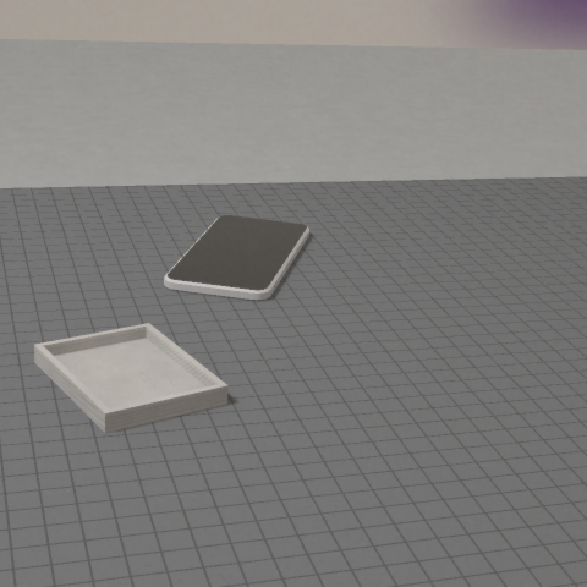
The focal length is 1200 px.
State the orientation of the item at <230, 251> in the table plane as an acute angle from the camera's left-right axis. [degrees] 78°.
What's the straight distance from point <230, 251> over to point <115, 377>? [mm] 225 mm.
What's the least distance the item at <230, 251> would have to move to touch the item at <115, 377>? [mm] 86 mm.
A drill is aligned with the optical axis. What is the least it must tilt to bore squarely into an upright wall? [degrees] 22°.
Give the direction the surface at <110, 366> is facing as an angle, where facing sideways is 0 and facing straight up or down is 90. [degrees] 90°.
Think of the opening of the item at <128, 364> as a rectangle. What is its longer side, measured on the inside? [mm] 93 mm.
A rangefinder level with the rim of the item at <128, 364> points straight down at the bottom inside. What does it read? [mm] 8 mm.
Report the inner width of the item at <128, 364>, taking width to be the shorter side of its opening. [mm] 68 mm.
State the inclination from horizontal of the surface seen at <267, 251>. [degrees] 0°.
